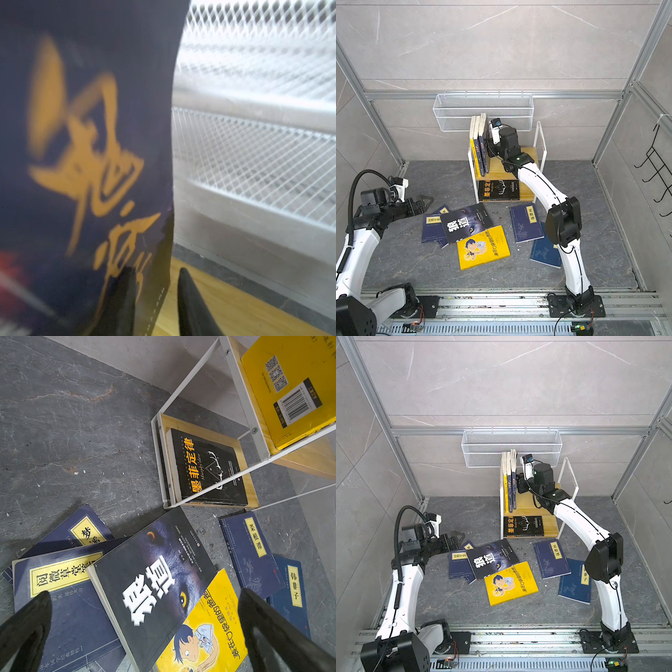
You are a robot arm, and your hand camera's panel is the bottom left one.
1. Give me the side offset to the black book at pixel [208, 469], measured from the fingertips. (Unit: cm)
right by 14.3
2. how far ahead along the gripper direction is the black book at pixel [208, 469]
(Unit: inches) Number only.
13.0
